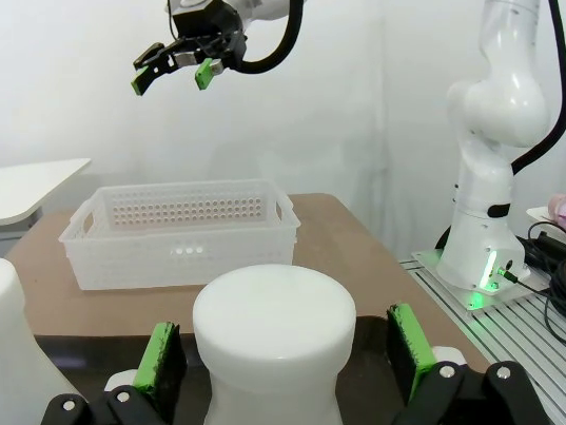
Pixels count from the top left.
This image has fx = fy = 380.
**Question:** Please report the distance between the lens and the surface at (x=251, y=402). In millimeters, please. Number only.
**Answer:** 116

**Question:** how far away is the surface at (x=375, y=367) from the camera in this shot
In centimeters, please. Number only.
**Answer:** 31.9

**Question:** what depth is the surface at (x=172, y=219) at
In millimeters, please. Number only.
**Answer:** 606

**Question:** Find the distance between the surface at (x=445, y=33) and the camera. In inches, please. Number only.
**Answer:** 50.4

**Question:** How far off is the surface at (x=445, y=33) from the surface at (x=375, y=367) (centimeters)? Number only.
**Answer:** 138.7

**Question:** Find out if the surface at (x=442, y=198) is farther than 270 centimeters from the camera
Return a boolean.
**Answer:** false

